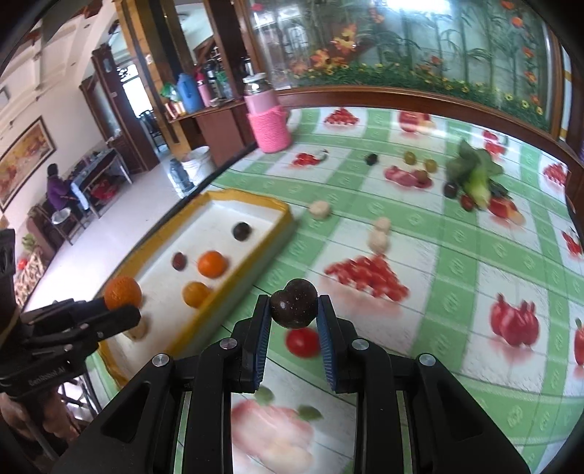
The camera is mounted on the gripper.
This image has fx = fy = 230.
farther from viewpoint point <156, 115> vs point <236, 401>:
Point <156, 115>
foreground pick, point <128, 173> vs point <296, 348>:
Point <296, 348>
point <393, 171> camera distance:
13.6 in
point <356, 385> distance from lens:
2.6 in
